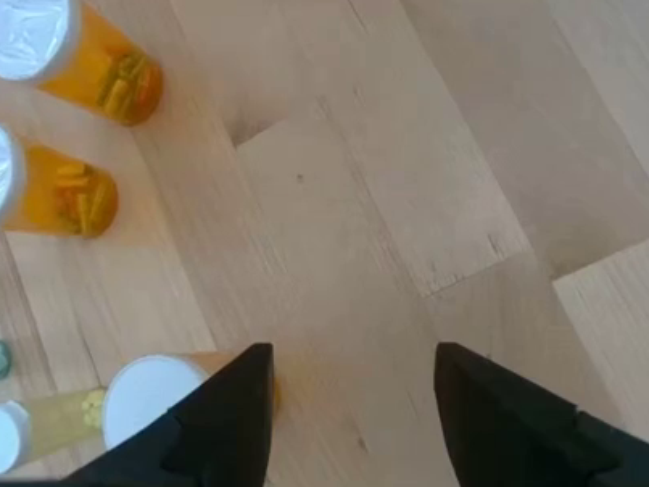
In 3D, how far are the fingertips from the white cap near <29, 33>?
7.2 inches
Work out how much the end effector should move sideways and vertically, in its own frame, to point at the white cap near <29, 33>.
4.6 inches left and 3.0 inches up
